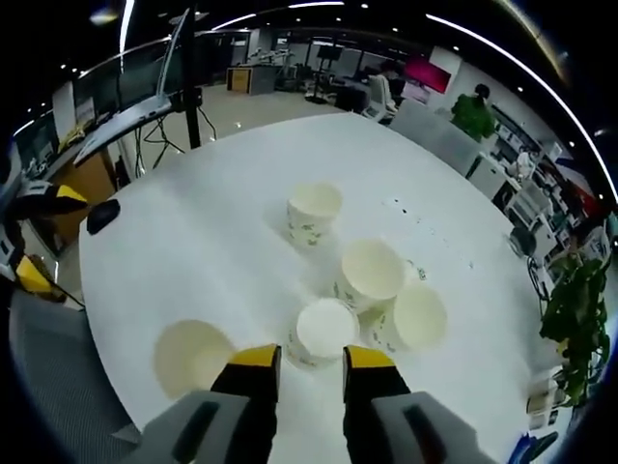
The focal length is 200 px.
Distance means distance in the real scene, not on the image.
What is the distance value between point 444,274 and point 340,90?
12.701 ft

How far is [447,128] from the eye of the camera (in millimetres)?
640

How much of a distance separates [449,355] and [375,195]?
348mm

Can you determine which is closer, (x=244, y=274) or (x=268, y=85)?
(x=244, y=274)

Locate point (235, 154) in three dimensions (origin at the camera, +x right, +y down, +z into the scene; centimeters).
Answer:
(-18.4, -23.0, 43.7)

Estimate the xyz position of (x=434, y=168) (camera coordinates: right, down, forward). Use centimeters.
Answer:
(48.0, -30.6, 63.6)

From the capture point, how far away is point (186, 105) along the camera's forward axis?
1.268 ft

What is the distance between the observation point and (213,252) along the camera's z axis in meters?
0.268

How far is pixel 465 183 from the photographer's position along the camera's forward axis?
660mm

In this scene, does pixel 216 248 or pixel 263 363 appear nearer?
pixel 263 363

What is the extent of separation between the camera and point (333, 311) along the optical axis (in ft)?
0.546

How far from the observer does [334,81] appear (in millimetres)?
2962

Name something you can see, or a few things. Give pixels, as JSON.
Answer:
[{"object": "plant", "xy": [575, 309]}]

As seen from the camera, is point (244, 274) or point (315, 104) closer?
point (244, 274)

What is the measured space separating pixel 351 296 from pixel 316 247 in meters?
0.123

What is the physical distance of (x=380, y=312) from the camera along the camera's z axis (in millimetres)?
207

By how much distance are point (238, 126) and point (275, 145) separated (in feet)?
7.145

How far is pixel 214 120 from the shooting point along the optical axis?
7.182 feet
